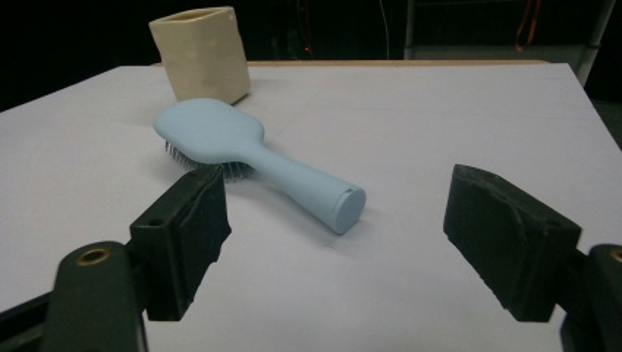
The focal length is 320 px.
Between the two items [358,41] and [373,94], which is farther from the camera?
[358,41]

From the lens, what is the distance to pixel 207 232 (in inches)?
3.42

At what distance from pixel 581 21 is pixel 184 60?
144.4 centimetres

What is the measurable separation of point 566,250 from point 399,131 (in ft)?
0.798

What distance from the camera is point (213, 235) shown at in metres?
0.092

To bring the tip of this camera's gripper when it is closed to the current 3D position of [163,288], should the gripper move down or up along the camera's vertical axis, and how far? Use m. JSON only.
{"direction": "down", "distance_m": 0.017}

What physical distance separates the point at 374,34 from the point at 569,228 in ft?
5.728

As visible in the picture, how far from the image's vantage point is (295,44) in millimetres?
2007

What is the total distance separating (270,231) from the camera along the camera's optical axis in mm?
214

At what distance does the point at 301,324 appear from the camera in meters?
0.158

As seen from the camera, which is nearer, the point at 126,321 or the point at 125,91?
the point at 126,321

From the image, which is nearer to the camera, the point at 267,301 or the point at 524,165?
the point at 267,301

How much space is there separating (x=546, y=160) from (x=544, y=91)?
0.133 meters

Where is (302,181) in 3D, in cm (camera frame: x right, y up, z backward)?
(-0.4, -0.3, -20.5)

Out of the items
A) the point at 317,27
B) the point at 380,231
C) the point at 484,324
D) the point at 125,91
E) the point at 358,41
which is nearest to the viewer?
the point at 484,324

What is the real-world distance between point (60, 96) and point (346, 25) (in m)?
1.459

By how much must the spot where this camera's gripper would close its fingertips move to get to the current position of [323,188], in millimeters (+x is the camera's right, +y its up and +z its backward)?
(-1, 1, -80)

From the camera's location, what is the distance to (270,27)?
1850 mm

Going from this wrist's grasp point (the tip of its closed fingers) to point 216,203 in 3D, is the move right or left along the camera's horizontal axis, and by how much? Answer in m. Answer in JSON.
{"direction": "left", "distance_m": 0.036}

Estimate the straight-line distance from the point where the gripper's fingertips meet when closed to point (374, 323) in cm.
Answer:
7.9

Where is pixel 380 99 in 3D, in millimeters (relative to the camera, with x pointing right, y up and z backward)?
(82, 90, -368)

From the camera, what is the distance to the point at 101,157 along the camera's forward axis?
1.094 feet

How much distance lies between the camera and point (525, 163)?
241mm

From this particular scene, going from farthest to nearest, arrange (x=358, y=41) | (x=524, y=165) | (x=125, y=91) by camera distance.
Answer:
(x=358, y=41), (x=125, y=91), (x=524, y=165)

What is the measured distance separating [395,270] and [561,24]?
4.814 ft

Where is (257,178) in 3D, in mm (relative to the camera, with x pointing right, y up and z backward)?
(-43, -1, -266)

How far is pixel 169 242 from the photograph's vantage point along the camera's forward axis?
6.8cm
